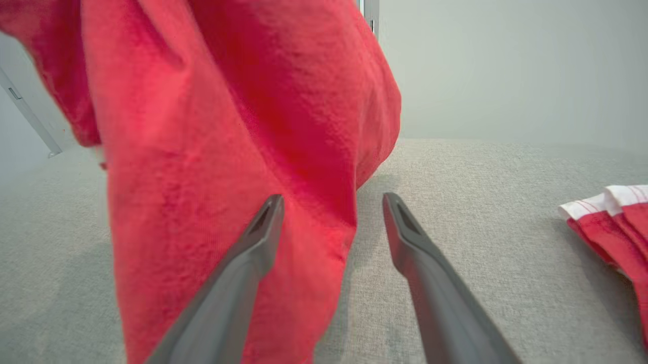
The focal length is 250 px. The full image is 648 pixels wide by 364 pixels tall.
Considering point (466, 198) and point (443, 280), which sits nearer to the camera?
point (443, 280)

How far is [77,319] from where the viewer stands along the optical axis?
0.177 meters

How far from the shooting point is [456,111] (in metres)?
0.596

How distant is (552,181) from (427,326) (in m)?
0.278

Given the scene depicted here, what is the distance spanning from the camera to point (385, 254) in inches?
7.57

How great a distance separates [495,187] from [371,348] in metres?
0.198

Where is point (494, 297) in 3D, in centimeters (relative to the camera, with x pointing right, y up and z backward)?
(11.1, -7.6, -16.0)

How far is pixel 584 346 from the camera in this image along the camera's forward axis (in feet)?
0.435

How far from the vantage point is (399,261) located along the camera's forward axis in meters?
0.085

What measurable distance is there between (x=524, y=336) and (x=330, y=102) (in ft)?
0.566

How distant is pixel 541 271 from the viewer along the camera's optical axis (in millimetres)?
171

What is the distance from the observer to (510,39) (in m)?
0.488

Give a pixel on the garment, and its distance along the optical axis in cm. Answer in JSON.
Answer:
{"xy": [228, 151], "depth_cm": 9.4}

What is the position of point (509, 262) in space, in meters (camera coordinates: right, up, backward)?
(0.135, -0.059, -0.179)

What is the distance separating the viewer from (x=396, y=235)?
84 millimetres

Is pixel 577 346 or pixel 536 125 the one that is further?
pixel 536 125

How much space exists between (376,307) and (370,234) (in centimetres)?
6.1

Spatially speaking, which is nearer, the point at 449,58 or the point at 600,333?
the point at 600,333
